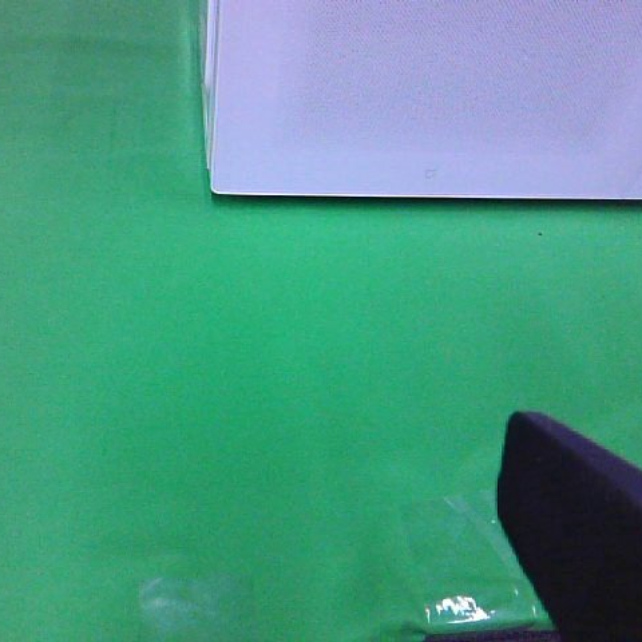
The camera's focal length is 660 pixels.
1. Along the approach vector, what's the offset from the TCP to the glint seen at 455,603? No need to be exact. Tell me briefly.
To be level with the glint seen at 455,603, the gripper must still advance 17 cm.
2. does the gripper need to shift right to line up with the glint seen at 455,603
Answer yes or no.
yes
